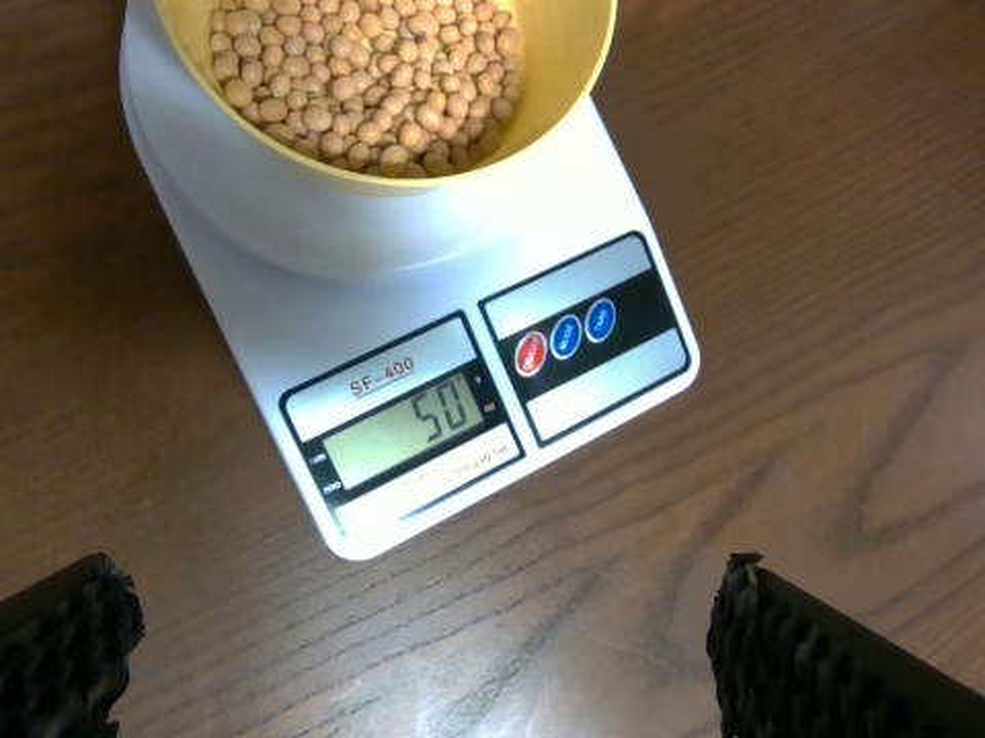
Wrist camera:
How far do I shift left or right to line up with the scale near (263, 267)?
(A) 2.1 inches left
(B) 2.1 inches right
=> (A) 2.1 inches left
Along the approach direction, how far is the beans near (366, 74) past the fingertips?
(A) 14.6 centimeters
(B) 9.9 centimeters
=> (A) 14.6 centimeters
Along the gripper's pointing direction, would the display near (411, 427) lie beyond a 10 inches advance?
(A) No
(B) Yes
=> (A) No
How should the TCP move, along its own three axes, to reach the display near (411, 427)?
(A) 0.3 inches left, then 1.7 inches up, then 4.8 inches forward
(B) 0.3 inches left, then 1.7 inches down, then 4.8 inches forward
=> (B) 0.3 inches left, then 1.7 inches down, then 4.8 inches forward
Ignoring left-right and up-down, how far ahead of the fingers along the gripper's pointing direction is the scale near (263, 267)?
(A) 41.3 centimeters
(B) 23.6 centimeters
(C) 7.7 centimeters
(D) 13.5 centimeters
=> (D) 13.5 centimeters
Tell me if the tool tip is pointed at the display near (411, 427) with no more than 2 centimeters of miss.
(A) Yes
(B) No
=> (B) No
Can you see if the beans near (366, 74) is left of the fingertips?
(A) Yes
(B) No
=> (A) Yes
